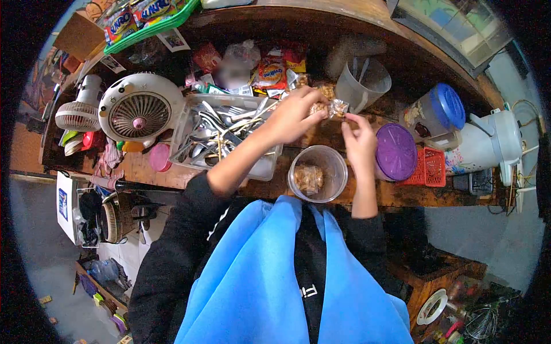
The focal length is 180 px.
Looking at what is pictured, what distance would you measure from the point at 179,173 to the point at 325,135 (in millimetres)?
447

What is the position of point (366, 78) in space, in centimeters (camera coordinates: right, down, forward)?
(23.1, -26.6, 38.0)

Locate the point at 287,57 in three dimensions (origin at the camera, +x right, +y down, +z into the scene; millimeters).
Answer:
(21, -349, 429)

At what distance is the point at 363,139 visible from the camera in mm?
302

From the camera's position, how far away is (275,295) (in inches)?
6.67

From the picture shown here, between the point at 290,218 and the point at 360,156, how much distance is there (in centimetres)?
17.1

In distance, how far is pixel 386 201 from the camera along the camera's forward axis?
47.5 centimetres

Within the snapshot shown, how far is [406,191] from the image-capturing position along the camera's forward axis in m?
0.466

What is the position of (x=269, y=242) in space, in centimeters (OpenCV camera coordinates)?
(-1.5, 8.9, 23.2)

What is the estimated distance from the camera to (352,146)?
0.310 m

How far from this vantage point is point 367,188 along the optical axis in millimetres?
316

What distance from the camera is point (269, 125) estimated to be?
11.04 inches

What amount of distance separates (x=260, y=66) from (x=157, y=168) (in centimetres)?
44.7

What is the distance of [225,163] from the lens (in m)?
0.283

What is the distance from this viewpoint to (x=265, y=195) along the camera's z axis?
470mm
